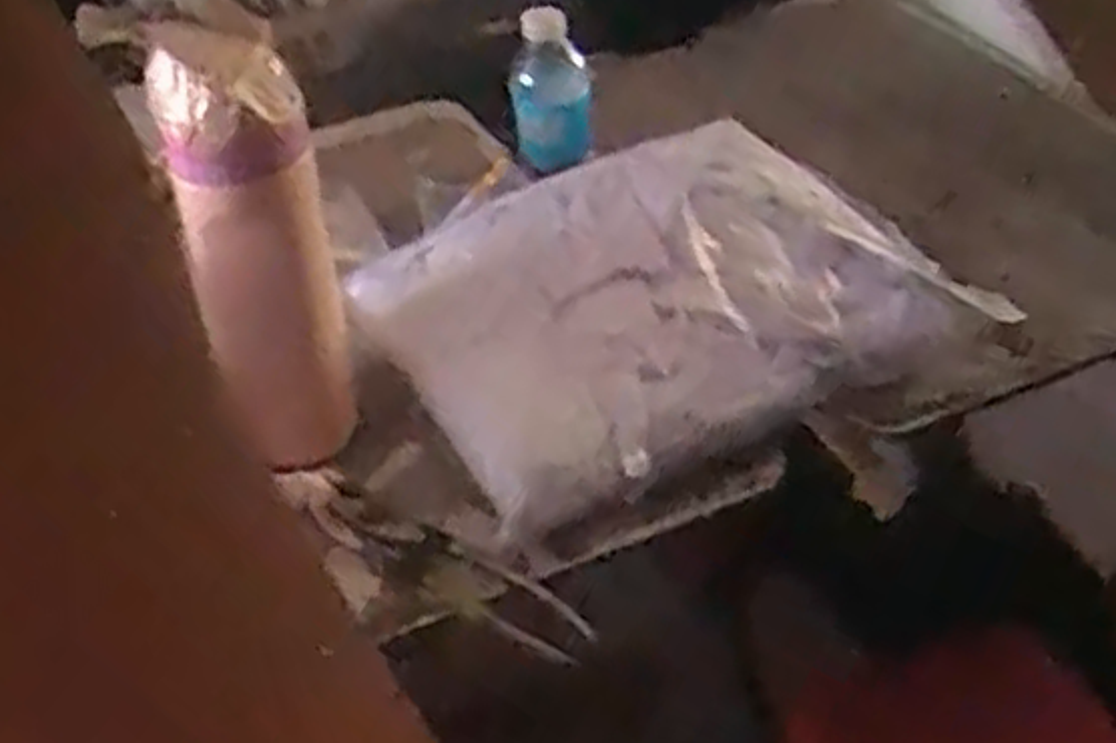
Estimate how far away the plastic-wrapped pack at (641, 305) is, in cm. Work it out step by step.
Edges: (503, 541), (1020, 309)
True size ≈ 36.6 cm
Size in pixels = √((1020 − 503)² + (541 − 309)²) = 567 px
Focal length ≈ 1350 px
Depth = focal length × true size / size in pixels = 1350 × 36.6 / 567 = 87.1 cm
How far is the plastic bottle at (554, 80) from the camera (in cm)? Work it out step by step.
Edges: (537, 5), (564, 169)
True size ≈ 12.8 cm
Size in pixels = √((564 − 537)² + (169 − 5)²) = 166 px
Depth = focal length × true size / size in pixels = 1350 × 12.8 / 166 = 104.1 cm
